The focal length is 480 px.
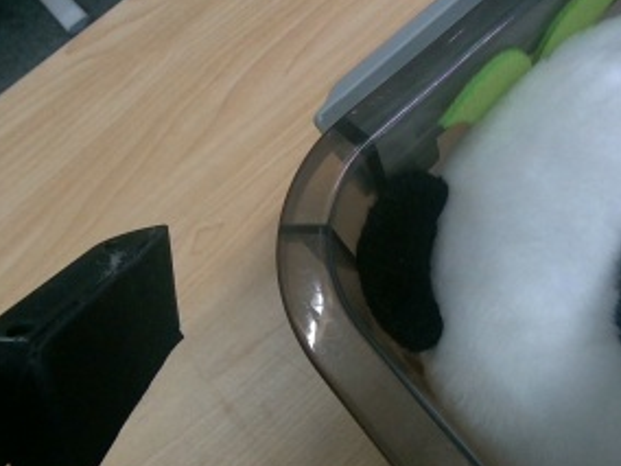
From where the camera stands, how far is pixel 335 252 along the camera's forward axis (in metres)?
0.09

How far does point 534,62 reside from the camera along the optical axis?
0.10 metres

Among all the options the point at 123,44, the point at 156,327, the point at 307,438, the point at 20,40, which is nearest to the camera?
the point at 156,327

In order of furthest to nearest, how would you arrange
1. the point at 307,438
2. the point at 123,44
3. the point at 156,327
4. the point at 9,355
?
the point at 123,44
the point at 307,438
the point at 156,327
the point at 9,355

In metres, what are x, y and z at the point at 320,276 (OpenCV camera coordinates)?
(0.002, 0.008, 0.088)

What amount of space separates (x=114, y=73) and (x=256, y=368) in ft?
0.70

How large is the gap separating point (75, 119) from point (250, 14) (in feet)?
0.42

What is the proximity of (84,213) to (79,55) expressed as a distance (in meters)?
0.12

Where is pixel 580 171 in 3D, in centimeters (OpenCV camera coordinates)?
(5.0, -1.1, 8.4)

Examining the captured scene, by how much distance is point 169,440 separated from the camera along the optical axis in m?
0.21

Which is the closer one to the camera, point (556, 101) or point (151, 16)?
point (556, 101)

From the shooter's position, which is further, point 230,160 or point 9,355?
point 230,160

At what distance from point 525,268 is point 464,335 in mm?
19

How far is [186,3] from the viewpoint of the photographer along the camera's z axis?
12.63 inches

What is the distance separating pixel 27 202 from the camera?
29.0 centimetres

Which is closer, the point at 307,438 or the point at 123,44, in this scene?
the point at 307,438

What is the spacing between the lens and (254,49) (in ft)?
0.95

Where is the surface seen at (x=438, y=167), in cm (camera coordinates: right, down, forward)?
(2.9, -1.5, 10.7)

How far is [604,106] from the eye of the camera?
85 mm

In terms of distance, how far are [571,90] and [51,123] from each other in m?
0.31

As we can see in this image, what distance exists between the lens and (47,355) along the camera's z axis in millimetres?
63

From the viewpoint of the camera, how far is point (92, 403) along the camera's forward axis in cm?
7.2

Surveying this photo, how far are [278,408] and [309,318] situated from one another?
0.446ft
